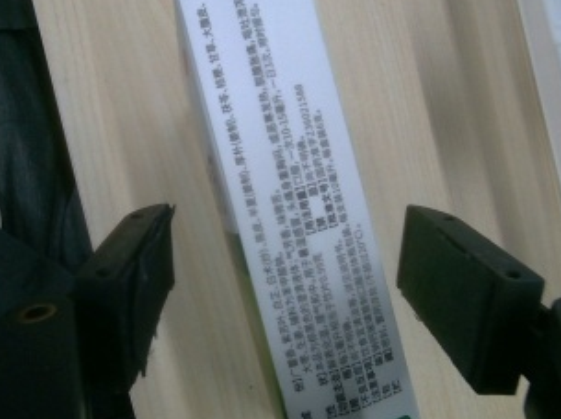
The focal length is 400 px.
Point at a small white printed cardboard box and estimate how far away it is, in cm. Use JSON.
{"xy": [293, 223], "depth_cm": 7.9}
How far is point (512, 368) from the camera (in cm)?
7.2
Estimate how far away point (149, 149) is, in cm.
16.9
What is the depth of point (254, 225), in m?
0.078
